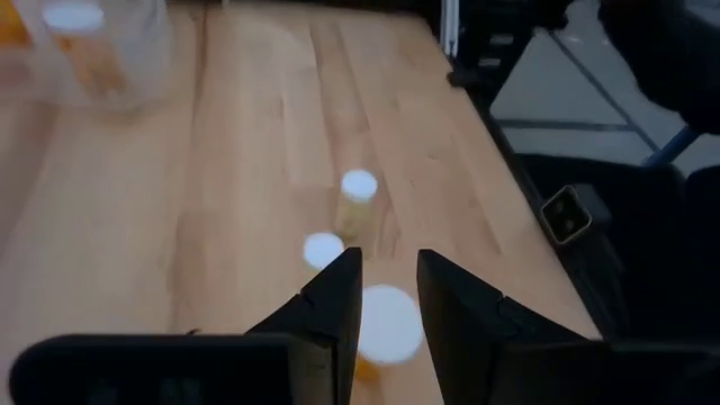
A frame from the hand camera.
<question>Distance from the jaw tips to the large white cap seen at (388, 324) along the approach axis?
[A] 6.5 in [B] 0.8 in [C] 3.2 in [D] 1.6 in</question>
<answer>C</answer>
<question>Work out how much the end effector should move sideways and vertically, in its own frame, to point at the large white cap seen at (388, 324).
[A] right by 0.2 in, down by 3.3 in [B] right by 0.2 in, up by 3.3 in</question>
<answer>A</answer>
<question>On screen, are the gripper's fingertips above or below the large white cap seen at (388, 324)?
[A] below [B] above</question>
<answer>B</answer>
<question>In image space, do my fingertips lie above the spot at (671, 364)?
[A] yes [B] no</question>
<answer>A</answer>
